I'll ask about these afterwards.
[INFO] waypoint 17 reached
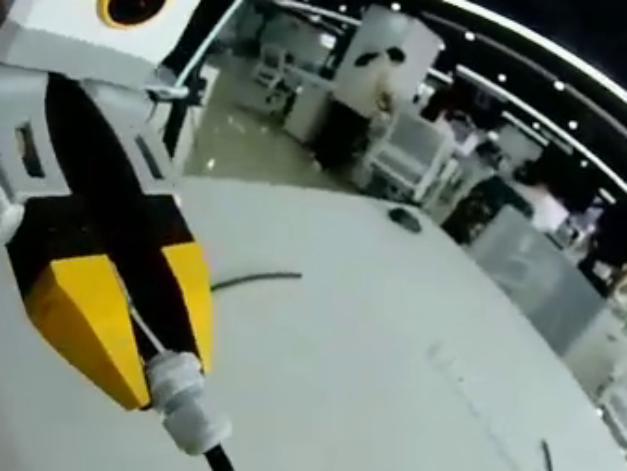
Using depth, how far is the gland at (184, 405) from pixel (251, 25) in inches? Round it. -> 220 inches
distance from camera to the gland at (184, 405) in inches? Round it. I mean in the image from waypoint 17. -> 4 inches
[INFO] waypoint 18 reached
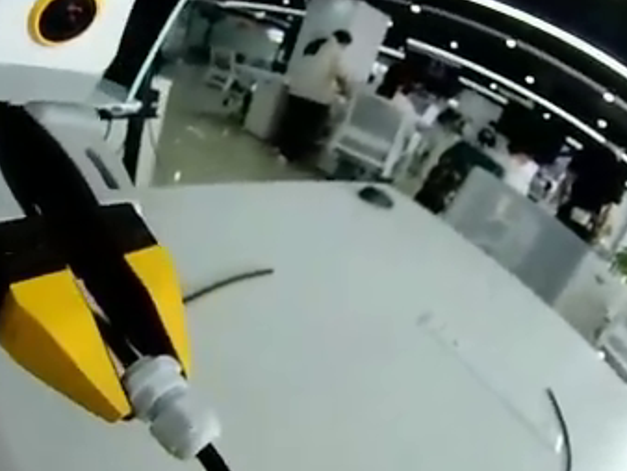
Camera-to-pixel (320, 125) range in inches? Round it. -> 140 inches
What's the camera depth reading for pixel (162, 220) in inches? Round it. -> 22 inches
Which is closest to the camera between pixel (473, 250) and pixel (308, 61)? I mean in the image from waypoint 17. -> Pixel (473, 250)
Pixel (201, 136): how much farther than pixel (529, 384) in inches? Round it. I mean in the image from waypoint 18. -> 119 inches
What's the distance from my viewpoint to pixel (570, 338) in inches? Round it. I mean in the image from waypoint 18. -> 33 inches
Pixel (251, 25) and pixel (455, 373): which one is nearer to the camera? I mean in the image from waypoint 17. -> Pixel (455, 373)
